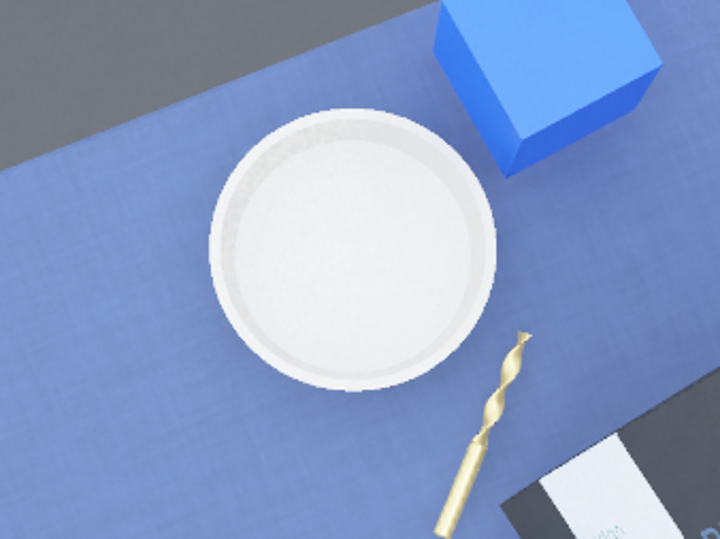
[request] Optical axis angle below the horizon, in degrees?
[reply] About 79 deg.
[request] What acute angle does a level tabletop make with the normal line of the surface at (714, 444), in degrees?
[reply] About 28 deg.
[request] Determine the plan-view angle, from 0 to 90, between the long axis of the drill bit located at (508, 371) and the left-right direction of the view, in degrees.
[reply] About 67 deg.
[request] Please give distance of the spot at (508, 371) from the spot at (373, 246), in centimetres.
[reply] About 5.5cm.
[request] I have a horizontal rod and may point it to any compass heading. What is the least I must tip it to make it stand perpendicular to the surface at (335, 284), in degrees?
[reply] About 90 deg.
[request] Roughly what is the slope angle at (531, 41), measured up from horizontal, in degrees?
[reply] About 0 deg.
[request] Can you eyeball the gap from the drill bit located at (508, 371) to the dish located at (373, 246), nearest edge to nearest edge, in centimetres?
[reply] About 1.5cm.
